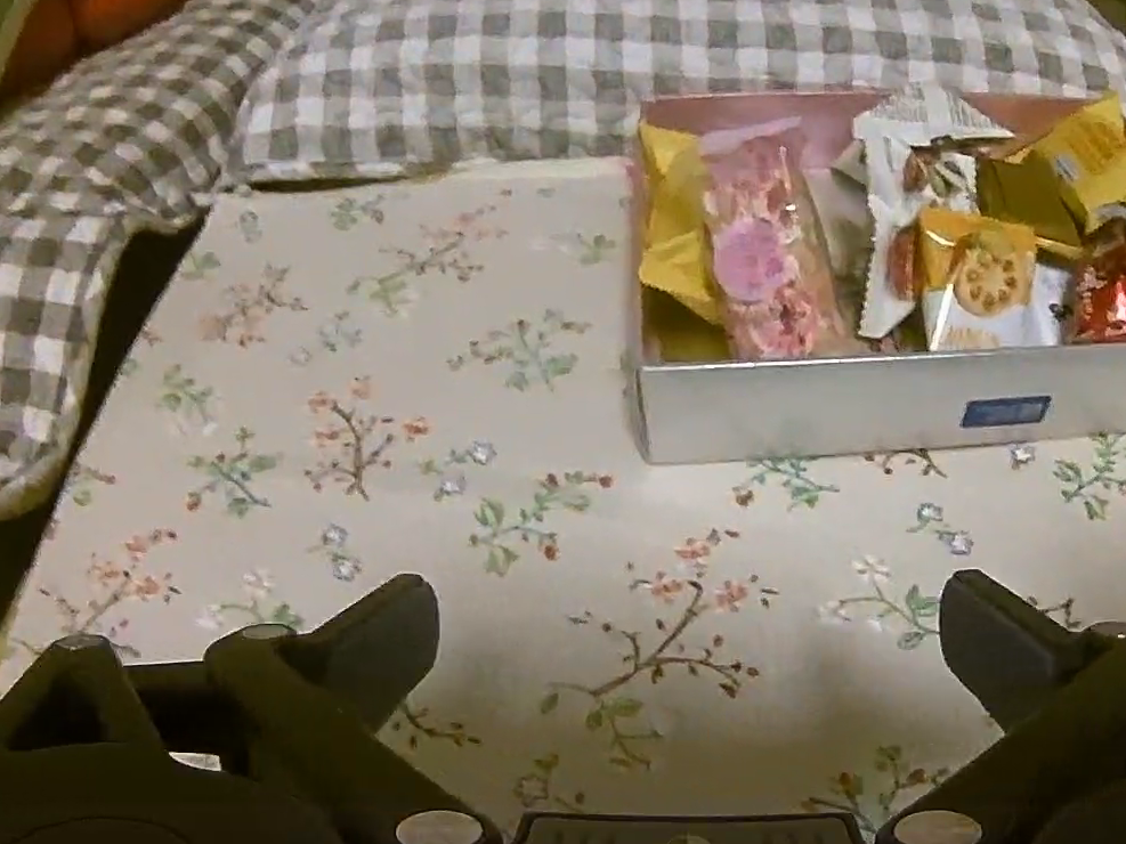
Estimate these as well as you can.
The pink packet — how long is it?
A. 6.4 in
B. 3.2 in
B
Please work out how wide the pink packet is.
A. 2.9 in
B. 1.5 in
B
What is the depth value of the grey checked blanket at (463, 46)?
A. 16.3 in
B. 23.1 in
A
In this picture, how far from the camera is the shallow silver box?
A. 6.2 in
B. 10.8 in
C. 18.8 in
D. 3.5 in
B
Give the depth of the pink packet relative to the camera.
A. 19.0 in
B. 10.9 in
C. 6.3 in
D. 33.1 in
B
